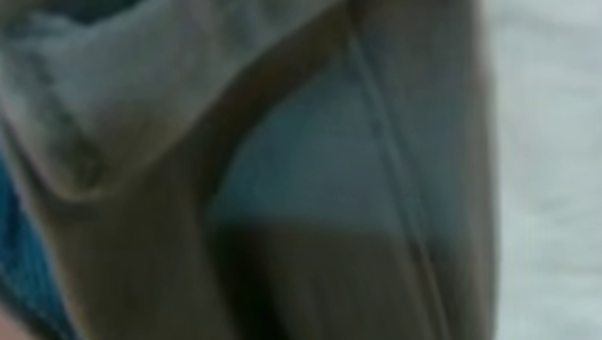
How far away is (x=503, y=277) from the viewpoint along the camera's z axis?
28.9 centimetres

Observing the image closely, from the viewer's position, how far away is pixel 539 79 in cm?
27.0

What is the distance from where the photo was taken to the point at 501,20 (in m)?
0.267

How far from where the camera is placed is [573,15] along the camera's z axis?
0.264 meters

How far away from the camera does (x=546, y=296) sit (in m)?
0.289

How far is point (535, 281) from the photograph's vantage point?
0.945 feet

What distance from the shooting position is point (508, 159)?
0.278 meters
